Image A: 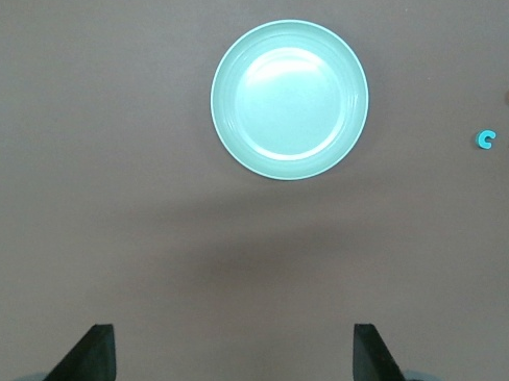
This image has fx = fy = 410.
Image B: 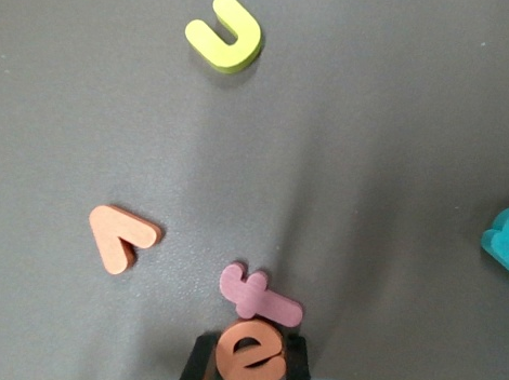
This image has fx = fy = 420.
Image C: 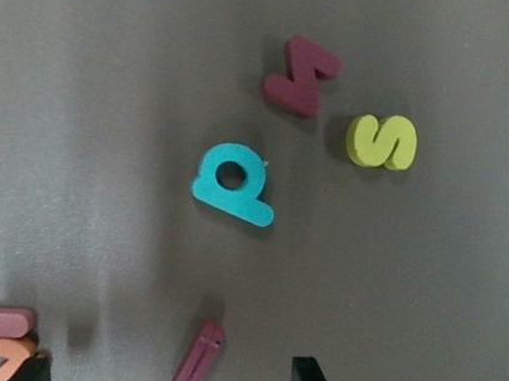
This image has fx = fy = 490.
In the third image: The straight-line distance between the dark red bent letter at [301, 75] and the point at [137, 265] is 9.2 centimetres.
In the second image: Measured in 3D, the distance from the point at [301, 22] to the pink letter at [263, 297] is 10.7 centimetres.
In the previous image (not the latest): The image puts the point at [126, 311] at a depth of 16.0 centimetres.
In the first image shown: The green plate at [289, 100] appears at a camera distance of 51.8 centimetres.
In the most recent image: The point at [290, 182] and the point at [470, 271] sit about 8.1 centimetres from each other.
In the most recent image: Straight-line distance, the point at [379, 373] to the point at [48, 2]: 18.8 centimetres.
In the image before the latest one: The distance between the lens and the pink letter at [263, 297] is 15.2 centimetres.
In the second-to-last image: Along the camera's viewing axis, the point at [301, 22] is 16.4 centimetres out.
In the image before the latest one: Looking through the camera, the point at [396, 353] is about 15.4 centimetres away.
